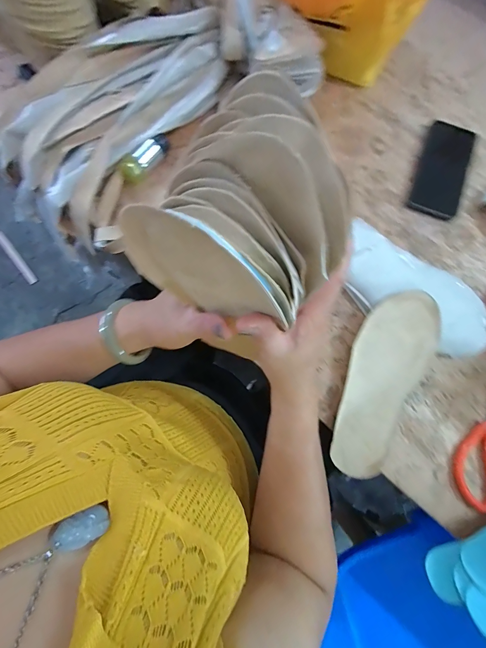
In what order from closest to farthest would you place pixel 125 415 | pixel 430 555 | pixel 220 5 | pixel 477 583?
pixel 125 415
pixel 477 583
pixel 430 555
pixel 220 5

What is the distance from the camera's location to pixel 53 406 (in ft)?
0.818

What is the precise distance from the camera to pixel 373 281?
0.410 m

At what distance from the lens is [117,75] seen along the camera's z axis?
0.438m

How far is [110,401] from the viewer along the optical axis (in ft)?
0.959

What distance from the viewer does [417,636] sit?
2.085 feet

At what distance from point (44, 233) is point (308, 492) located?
4.294 ft

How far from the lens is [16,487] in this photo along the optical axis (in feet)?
0.643

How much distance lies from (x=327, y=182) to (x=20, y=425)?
26.7cm

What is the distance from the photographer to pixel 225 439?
374mm

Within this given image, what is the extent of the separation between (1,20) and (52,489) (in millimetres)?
629

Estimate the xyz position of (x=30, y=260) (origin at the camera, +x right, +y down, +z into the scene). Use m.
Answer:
(-0.831, -0.247, 1.187)

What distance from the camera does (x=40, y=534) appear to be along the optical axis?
0.623ft

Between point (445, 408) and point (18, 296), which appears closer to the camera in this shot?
point (445, 408)

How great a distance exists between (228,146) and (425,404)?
0.411 m

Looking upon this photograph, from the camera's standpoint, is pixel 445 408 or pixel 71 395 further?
pixel 445 408

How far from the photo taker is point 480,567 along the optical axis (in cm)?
33.4

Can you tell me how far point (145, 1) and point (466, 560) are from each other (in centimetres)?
85.3

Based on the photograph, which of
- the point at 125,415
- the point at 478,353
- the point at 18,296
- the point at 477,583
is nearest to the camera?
the point at 125,415

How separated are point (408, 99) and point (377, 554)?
958 mm

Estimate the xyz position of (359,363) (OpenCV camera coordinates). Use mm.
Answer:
(150, 51, 389)

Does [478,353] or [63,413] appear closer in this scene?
[63,413]

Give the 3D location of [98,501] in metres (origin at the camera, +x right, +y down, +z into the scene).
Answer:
(-0.103, 0.126, 0.216)
